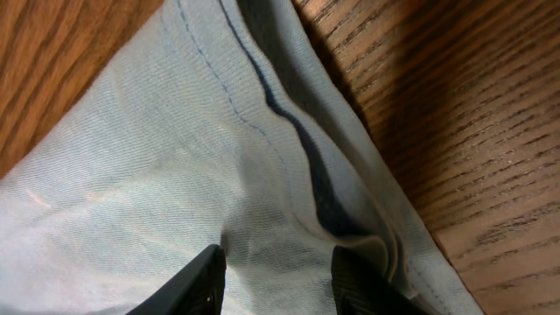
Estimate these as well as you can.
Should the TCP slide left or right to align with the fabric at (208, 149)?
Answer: The answer is left.
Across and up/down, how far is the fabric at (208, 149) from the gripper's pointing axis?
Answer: Go 2.2 centimeters to the left and 3.6 centimeters up.
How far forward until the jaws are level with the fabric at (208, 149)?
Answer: Still 1.1 centimeters.
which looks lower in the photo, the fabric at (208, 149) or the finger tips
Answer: The finger tips are lower in the photo.
